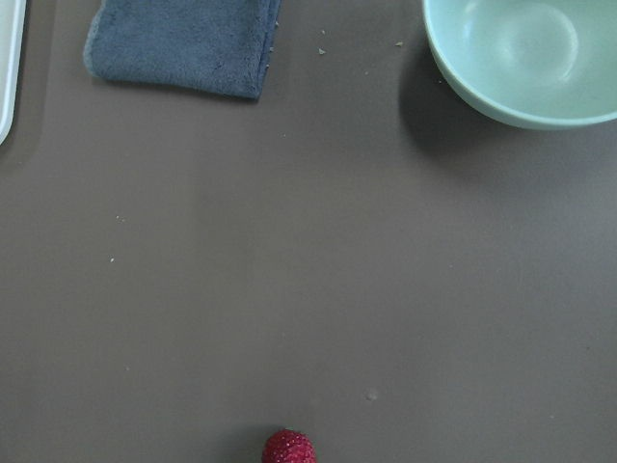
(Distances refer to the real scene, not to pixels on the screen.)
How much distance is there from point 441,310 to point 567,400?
0.09 meters

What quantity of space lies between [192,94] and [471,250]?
8.14 inches

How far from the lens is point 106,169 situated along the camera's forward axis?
1.001 feet

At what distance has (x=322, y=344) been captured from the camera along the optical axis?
27.4 centimetres

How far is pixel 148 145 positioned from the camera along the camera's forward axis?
302mm

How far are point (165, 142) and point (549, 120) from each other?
229 mm

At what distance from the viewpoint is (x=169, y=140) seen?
30.0 cm

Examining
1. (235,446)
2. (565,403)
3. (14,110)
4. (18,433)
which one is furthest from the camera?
(14,110)

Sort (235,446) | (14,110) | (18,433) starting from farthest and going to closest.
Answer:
1. (14,110)
2. (18,433)
3. (235,446)

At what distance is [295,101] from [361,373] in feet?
0.58

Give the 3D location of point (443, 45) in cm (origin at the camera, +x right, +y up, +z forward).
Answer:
(7.3, 10.1, 24.3)

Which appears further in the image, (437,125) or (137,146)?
(137,146)

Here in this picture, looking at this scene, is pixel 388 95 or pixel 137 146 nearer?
pixel 388 95

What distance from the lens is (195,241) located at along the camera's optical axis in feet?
0.96

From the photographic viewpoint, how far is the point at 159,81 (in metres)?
0.29

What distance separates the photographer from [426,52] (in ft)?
0.91

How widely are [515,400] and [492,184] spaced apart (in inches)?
4.95

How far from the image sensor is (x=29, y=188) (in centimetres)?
31.3

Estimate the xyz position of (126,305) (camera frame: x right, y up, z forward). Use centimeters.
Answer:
(-12.1, -5.0, 29.5)

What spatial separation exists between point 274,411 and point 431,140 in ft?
0.63

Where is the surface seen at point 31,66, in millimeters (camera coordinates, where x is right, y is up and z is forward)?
(-201, 119, 321)

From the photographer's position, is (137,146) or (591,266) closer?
(591,266)

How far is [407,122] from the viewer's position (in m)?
0.28
